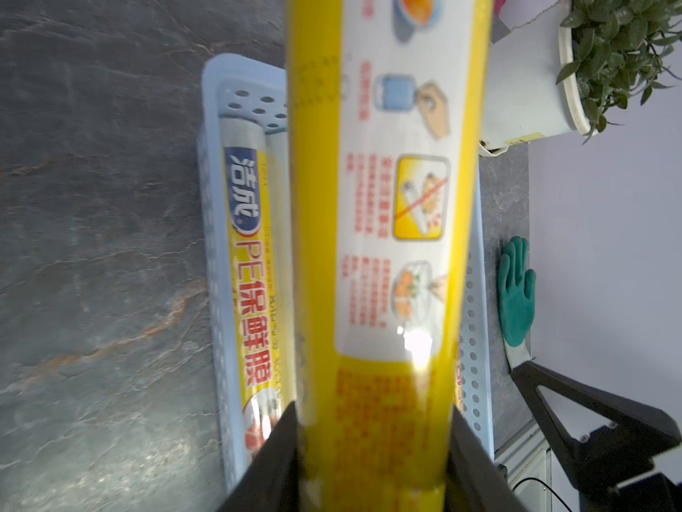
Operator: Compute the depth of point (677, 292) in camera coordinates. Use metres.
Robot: Roughly 0.429 metres.
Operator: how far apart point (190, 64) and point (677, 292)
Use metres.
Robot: It's about 0.721 metres.
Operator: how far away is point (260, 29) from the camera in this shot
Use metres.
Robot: Roughly 0.249 metres.
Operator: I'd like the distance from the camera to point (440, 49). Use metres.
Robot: It's roughly 0.048 metres from the lens.
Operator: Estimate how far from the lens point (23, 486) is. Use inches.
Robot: Roughly 6.8 inches from the viewpoint.
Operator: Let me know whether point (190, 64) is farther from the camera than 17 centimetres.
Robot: Yes
